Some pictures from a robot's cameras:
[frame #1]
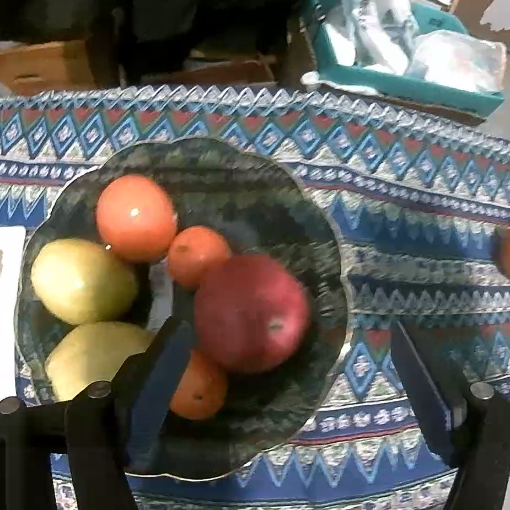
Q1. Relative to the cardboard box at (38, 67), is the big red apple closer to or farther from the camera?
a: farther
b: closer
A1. b

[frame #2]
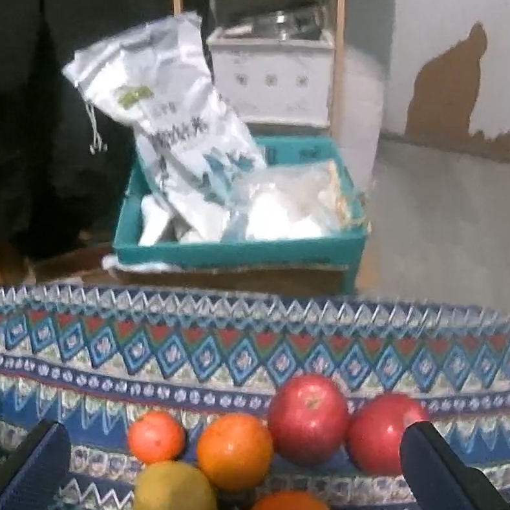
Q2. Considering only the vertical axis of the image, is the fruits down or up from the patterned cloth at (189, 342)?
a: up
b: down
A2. b

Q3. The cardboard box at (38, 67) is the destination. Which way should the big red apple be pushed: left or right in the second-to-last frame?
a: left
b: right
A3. a

